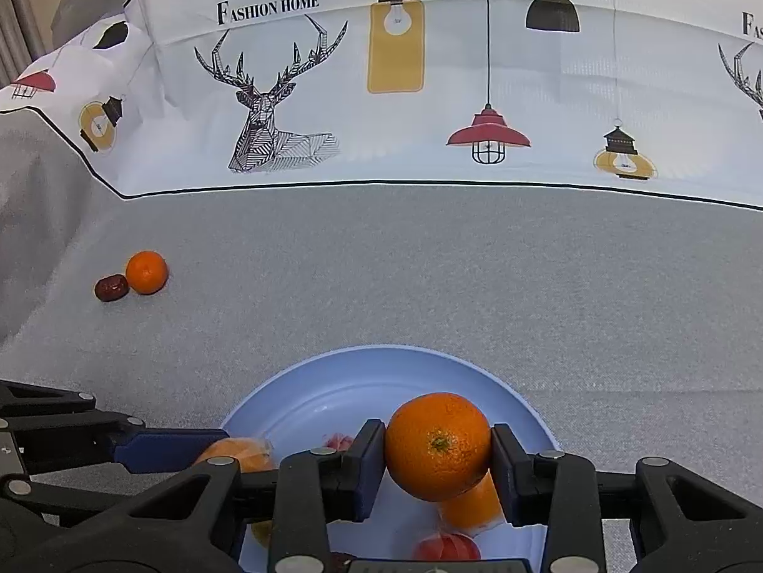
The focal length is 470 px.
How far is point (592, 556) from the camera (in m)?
0.06
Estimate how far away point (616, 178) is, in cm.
41.2
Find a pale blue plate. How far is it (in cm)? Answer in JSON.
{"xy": [329, 393], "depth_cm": 27.3}
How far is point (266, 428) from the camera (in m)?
0.26
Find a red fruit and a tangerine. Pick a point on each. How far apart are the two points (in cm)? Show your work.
Red fruit: pixel (447, 545), depth ≈ 20.2 cm
Tangerine: pixel (436, 444), depth ≈ 13.0 cm
Offset in the image plane ≈ 7.0 cm
Depth offset = 20.2 − 13.0 = 7.2 cm
Total distance = √(offset in the image plane² + depth offset²) = √(7.0² + 7.2²) = 10.0 cm
